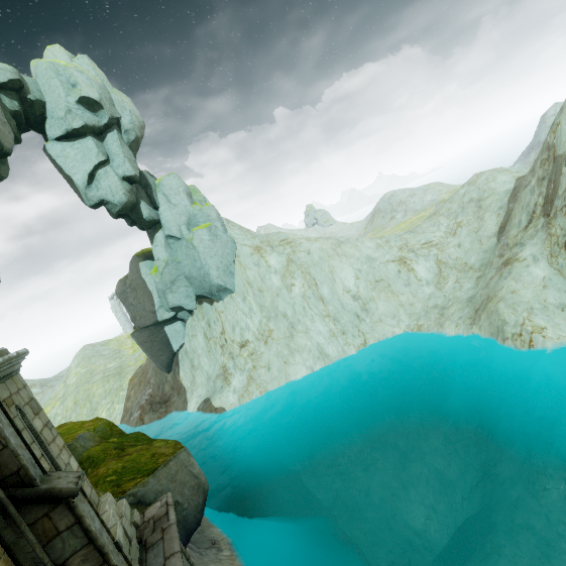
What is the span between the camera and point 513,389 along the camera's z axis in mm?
16464

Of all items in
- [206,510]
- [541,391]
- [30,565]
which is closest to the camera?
[30,565]

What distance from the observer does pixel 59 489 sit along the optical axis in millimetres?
5497

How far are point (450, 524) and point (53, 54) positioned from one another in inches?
1630

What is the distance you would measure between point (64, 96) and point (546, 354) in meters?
31.8

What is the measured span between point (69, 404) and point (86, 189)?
110 ft

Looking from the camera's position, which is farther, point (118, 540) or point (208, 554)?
point (208, 554)

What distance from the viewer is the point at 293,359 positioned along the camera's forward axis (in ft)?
82.8

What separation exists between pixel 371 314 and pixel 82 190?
75.7 feet

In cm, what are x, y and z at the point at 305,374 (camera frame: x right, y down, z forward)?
(169, 699, 2469)

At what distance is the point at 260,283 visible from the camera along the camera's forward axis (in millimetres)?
27860

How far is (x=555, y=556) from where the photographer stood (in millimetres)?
12835

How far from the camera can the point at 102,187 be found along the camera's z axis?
23290 millimetres

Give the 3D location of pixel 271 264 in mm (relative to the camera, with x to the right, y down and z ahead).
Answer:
(-972, -1595, 28215)

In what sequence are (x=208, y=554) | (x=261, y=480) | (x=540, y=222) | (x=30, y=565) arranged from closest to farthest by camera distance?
(x=30, y=565)
(x=208, y=554)
(x=540, y=222)
(x=261, y=480)

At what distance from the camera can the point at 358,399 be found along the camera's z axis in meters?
23.3

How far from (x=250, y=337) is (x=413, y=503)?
15.6 meters

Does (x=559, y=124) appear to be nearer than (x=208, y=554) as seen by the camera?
No

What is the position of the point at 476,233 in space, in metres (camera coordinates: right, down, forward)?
(14.35, -3.67, 23.67)

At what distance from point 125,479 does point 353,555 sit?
35.8ft

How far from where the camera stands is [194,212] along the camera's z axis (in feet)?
93.4

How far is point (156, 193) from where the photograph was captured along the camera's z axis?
27.5 metres
